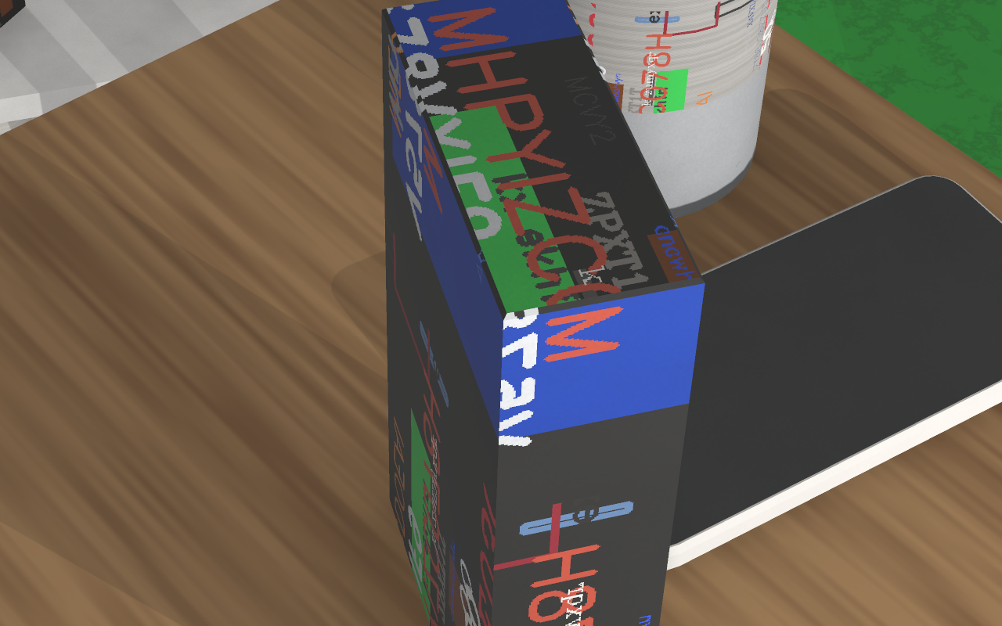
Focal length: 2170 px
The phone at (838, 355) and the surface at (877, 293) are 26 mm apart.
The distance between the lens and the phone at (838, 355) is 556 mm.
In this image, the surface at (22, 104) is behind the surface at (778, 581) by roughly 696 mm.
